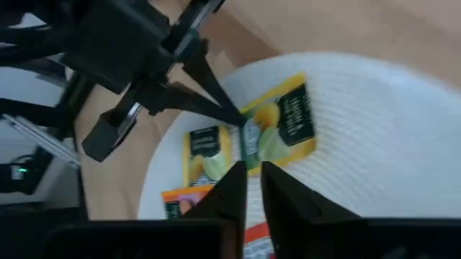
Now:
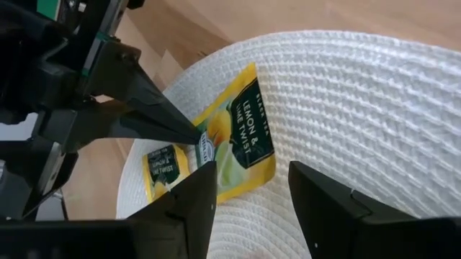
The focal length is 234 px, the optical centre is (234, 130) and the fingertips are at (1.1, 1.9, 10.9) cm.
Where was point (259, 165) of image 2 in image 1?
[301, 144]
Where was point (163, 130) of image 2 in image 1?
[219, 111]
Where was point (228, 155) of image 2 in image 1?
[273, 137]
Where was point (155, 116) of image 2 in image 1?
[214, 99]
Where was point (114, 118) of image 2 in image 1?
[189, 95]
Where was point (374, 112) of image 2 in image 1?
[389, 119]
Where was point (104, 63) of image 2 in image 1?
[192, 54]
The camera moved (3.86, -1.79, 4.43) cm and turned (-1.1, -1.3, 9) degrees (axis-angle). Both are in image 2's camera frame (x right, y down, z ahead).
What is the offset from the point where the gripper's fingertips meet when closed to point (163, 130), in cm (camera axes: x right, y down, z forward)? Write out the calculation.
Same point in image 1: (219, 111)
Lens distortion: small
Without the rotation = (219, 111) rotated by (1.1, 1.3, -9) degrees = (221, 109)
Disparity in x = 221 − 163 = 58 px
Pixels from centre = 221 − 234 = -13 px
Depth = (focal length × move right − pixels from centre × move ahead) ÷ disparity = (234 × 3.86 − (-13) × 4.43) ÷ 58 = (903.24 − (-57.59)) ÷ 58 = 960.83 ÷ 58 = 16.6 cm
Right of the camera = (x − centre x) × depth ÷ focal length = (163 − 234) × 16.6 ÷ 234 = -5.0 cm
Down from the camera = (y − centre y) × depth ÷ focal length = (130 − 130) × 16.6 ÷ 234 = 0.0 cm
From the fingertips = (right, down, depth) − fingertips = (-5.0, 0.0, 16.6) − (1.1, 1.9, 10.9) = (-6.1, -1.9, 5.7) cm
Between the fingers? no
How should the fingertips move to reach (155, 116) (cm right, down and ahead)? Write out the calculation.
Same point in image 1: (214, 99)
Lens distortion: small
Without the rotation = (214, 99) rotated by (1.1, 1.3, -9) degrees = (214, 98)
Disparity in x = 214 − 155 = 59 px
Pixels from centre = 214 − 234 = -20 px
Depth = (focal length × move right − pixels from centre × move ahead) ÷ disparity = (234 × 3.86 − (-20) × 4.43) ÷ 59 = (903.24 − (-88.6)) ÷ 59 = 991.84 ÷ 59 = 16.8 cm
Right of the camera = (x − centre x) × depth ÷ focal length = (155 − 234) × 16.8 ÷ 234 = -5.7 cm
Down from the camera = (y − centre y) × depth ÷ focal length = (116 − 130) × 16.8 ÷ 234 = -1.0 cm
From the fingertips = (right, down, depth) − fingertips = (-5.7, -1.0, 16.8) − (1.1, 1.9, 10.9) = (-6.8, -2.9, 5.9) cm
Between the fingers? no
